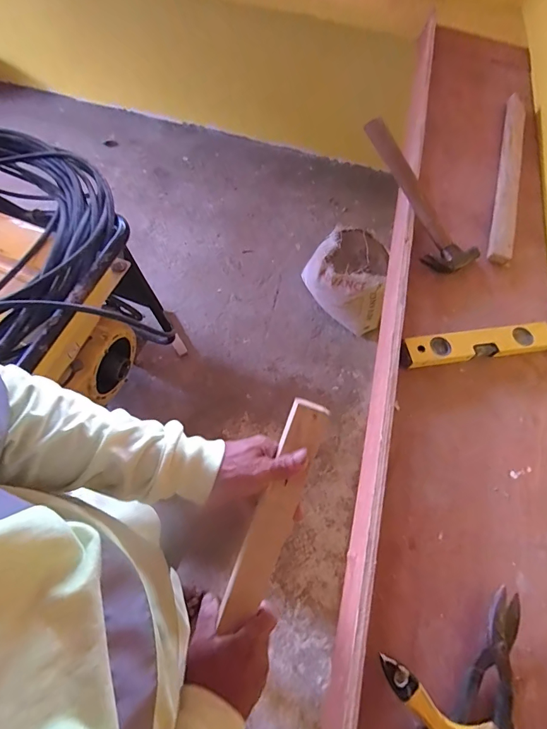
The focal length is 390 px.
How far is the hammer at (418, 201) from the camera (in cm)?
78.4
